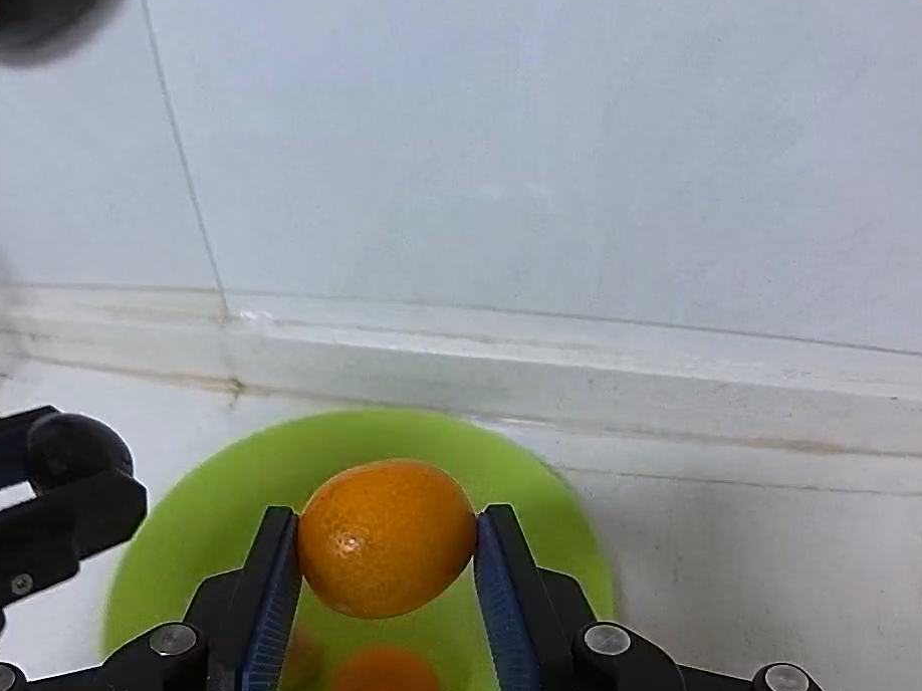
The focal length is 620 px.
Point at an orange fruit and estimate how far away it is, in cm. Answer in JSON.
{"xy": [387, 533], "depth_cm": 11.3}
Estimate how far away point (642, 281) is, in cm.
27.5
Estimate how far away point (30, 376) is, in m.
0.421
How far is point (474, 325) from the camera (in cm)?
31.9
